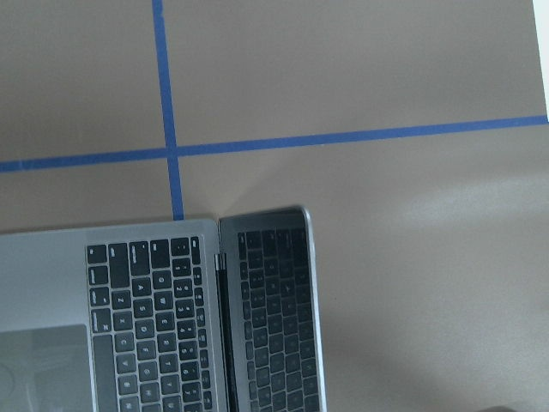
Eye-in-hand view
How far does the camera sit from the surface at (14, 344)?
35.6 cm
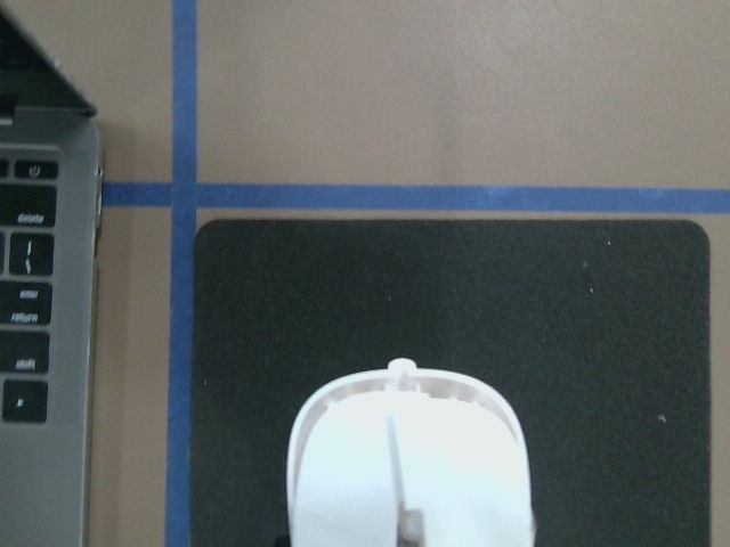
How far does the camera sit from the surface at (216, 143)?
21.1 cm
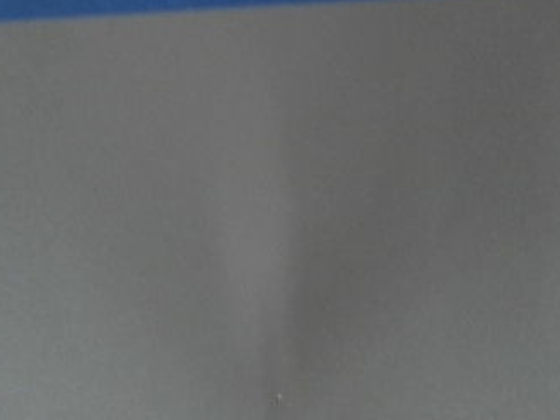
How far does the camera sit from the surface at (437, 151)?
18.2 cm
